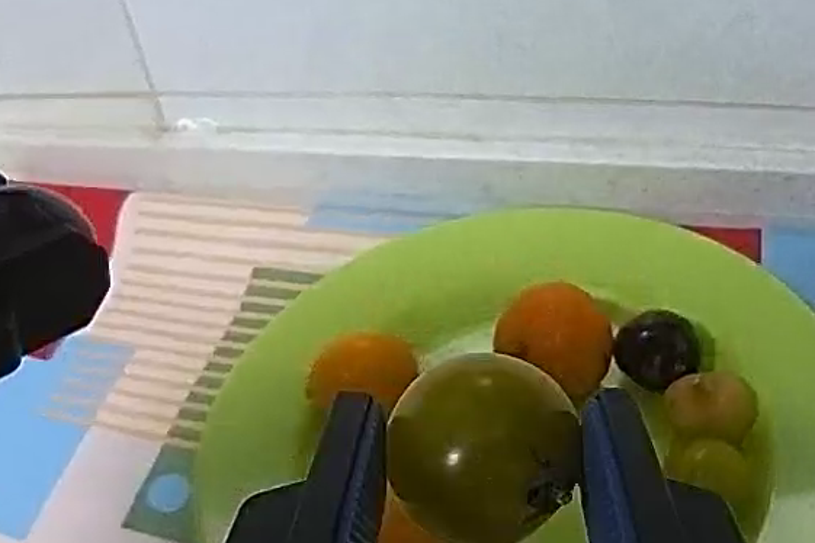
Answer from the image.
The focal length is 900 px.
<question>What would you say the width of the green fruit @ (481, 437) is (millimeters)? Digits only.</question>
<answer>26</answer>
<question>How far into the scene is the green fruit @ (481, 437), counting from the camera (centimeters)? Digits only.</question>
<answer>11</answer>
